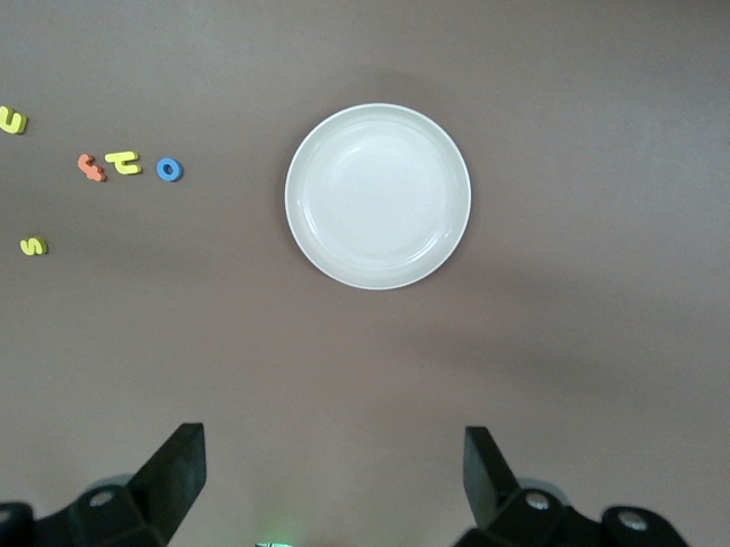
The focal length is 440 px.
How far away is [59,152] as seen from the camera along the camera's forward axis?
49.2 cm

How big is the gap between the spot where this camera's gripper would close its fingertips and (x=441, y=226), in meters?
0.358

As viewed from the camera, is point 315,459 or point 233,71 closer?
point 233,71

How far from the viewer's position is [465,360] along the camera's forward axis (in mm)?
544

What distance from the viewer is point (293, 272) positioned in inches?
20.61

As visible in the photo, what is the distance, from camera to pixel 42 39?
46.0 centimetres

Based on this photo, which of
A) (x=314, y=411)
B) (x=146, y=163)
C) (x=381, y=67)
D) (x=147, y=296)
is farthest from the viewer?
(x=314, y=411)

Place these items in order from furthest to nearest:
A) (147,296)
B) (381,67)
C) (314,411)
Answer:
(314,411) → (147,296) → (381,67)

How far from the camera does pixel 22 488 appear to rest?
627 millimetres

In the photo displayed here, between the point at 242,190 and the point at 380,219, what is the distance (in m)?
0.159

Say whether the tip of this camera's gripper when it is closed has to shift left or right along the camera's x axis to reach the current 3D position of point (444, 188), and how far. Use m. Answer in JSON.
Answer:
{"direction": "right", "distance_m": 0.094}

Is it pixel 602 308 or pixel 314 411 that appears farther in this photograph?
pixel 314 411

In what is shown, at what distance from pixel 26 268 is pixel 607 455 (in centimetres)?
77.1

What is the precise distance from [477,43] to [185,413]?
56.6 centimetres

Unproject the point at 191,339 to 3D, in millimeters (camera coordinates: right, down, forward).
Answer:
(-222, 80, 552)

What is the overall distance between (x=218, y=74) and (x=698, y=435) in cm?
72.4

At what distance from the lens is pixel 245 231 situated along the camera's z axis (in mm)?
512

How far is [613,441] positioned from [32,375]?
0.763m

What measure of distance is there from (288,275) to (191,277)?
0.118 metres

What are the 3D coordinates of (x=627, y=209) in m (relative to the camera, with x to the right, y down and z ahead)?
(0.290, -0.074, 0.489)

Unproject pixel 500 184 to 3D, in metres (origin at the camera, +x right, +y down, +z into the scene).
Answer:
(0.146, -0.101, 0.486)

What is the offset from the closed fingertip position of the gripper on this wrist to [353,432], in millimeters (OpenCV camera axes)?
(-9, 147, 416)

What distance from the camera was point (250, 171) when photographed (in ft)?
1.615

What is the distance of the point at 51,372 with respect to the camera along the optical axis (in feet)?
1.876

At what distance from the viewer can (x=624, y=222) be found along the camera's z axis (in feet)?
1.618

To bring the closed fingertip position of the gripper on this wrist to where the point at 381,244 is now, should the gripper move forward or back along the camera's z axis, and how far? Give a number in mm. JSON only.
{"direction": "forward", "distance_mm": 340}
